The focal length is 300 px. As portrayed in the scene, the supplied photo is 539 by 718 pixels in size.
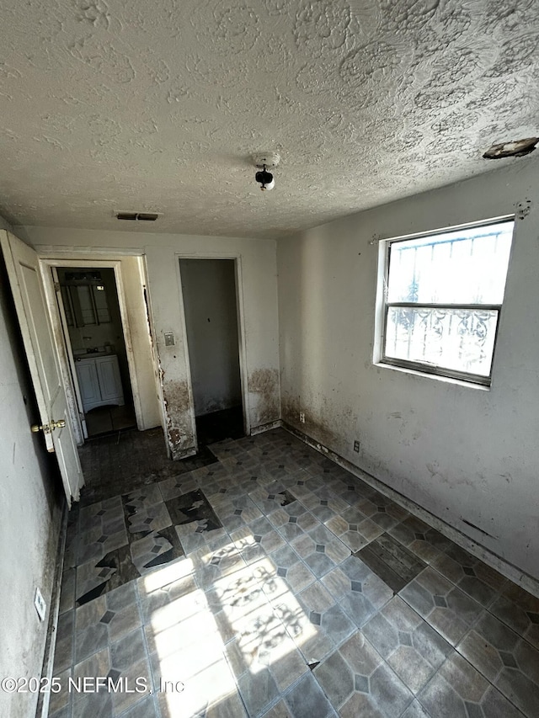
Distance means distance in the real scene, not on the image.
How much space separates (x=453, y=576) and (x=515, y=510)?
1.83 feet

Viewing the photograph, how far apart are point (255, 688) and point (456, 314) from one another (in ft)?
7.55

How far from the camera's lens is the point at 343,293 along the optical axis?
270cm

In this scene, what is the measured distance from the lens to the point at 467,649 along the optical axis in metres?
1.47

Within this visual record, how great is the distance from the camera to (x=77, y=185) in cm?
155

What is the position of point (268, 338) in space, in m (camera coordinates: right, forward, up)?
(-0.02, 3.66, 0.25)

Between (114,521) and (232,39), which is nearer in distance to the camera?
(232,39)

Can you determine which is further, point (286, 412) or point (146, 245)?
point (286, 412)

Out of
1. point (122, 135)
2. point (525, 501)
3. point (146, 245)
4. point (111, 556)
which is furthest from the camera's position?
point (146, 245)

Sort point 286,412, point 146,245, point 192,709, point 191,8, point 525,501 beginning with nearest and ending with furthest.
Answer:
1. point 191,8
2. point 192,709
3. point 525,501
4. point 146,245
5. point 286,412

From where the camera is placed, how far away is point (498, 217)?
165 cm

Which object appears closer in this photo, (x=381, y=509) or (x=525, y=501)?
(x=525, y=501)

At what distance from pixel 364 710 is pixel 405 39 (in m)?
2.35

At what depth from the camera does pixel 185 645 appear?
5.03 feet

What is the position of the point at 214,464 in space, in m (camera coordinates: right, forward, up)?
(-0.58, 3.13, -1.11)

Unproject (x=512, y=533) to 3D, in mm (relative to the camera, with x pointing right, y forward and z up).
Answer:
(1461, 1777, -1048)

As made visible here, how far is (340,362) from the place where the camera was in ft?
9.36

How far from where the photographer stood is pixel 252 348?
358cm

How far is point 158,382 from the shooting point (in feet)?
10.5

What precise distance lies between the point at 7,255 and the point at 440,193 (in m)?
2.66

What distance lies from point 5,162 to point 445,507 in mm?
3140

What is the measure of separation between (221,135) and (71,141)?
558 millimetres

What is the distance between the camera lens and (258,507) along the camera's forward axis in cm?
247
